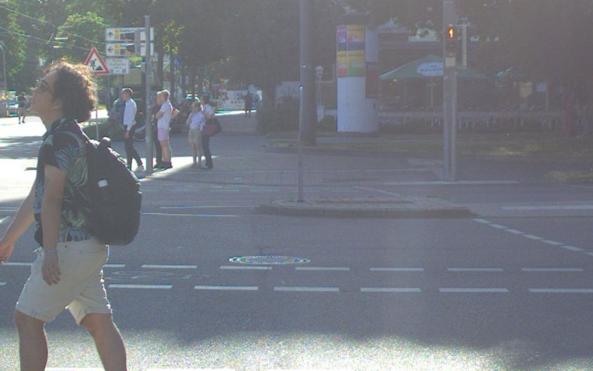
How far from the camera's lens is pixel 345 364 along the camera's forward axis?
12120 millimetres

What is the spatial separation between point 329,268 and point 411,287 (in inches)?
66.7

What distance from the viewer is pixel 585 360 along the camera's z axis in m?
12.5

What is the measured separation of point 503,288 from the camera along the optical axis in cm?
1695

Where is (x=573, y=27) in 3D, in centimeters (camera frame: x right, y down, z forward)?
(680, -386, 4934)

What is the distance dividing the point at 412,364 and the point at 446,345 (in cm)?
105

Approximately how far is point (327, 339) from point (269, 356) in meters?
0.93

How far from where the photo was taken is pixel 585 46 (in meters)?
51.1

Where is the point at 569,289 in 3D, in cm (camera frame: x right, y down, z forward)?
(229, 86, 1688)

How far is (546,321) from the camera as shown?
48.3 ft

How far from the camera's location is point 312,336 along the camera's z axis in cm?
1348

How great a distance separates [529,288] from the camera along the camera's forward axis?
16.9 metres

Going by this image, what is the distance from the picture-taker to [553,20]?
160ft

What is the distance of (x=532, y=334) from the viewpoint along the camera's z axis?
13852mm

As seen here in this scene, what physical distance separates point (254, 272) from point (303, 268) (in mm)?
569

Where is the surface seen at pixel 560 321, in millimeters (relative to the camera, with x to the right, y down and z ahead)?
(1918, 985, 14645)
